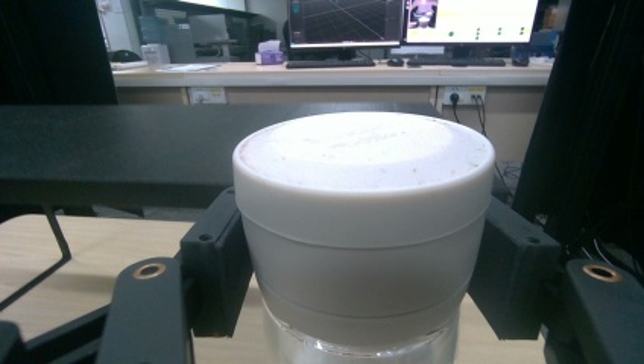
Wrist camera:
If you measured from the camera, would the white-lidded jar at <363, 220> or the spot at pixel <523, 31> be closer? white-lidded jar at <363, 220>
